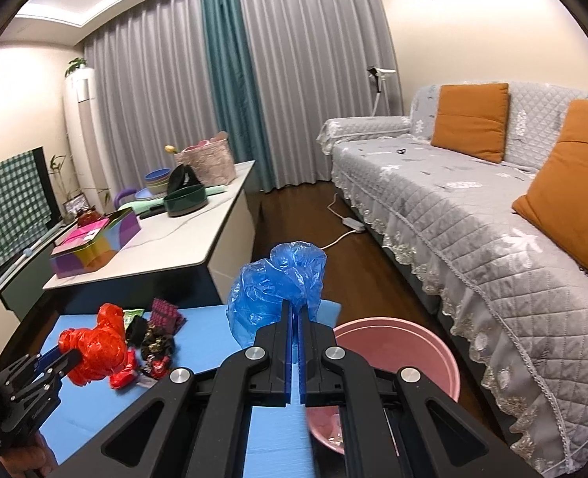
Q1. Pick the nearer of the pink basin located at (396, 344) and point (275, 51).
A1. pink basin located at (396, 344)

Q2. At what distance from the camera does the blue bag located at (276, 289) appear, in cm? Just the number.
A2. 13.2

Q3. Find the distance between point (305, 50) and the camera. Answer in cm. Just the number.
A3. 168.2

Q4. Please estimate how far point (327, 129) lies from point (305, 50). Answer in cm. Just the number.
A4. 91.8

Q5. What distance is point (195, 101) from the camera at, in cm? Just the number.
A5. 180.7

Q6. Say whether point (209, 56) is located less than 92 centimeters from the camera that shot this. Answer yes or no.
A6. No.

